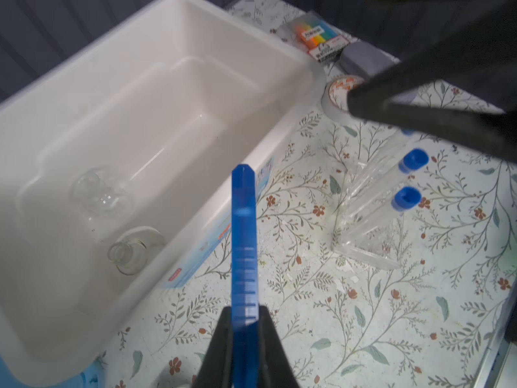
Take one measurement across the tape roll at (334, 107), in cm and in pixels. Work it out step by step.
Physical span ≈ 9.4 cm
Opposite edges: (336, 122), (345, 75)
Span in the image = sqrt((345 - 336)^2 + (122 - 75)^2) = 48 px
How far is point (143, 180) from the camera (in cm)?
36.9
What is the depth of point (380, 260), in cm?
30.6
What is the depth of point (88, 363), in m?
0.13
